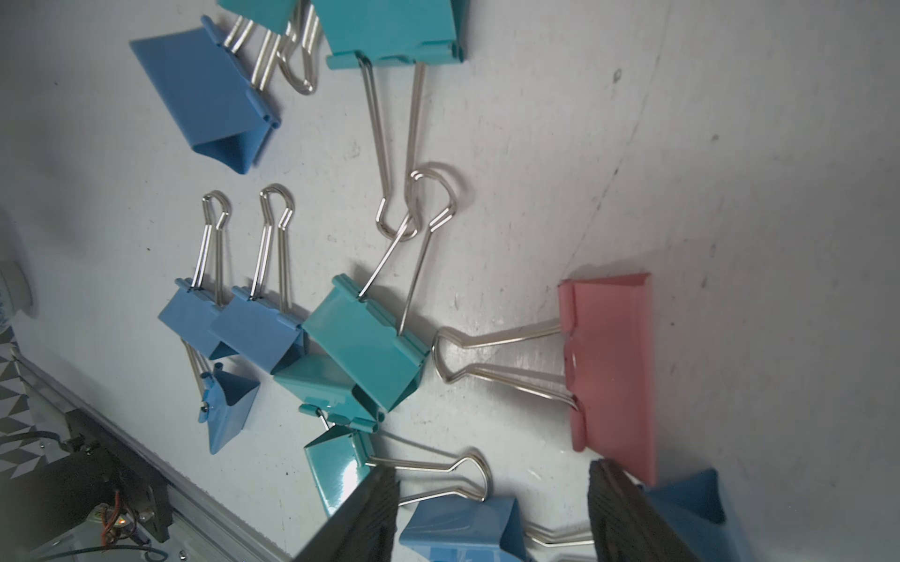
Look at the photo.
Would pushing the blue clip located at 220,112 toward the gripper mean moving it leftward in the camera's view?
no
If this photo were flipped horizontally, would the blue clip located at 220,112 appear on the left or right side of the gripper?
right
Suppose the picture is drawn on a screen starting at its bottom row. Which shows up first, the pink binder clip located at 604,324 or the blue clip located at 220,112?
the pink binder clip
